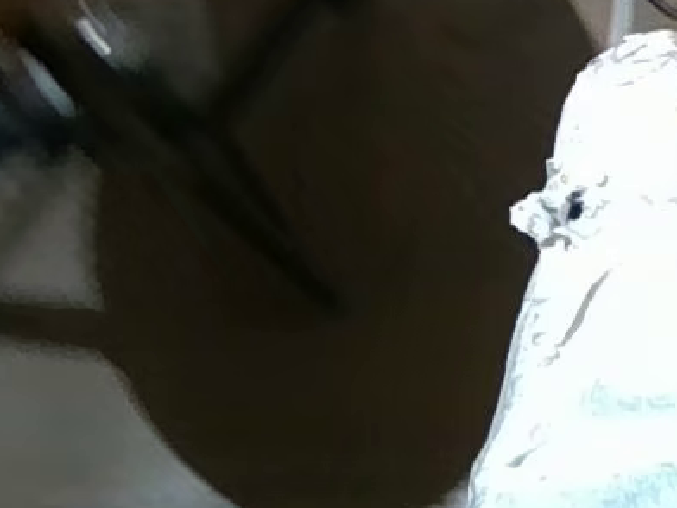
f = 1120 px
What's the z-distance of point column 406, row 163 from the camera? Tell me briefly. 755 millimeters from the camera.
How far back from the lens is point column 247, row 92? Tell me briefly. 776 millimeters.
Find the distance between point column 399, row 415 and the camera. Answer in a sentence. It's roughly 720 millimeters from the lens.
What's the straight distance from point column 182, row 216 over to point column 399, row 415? Tell me briefly. ~200 millimeters
I need the actual distance from point column 80, row 389 to point column 392, row 429, not the on-screen one. Tell me briefly. approx 199 millimeters
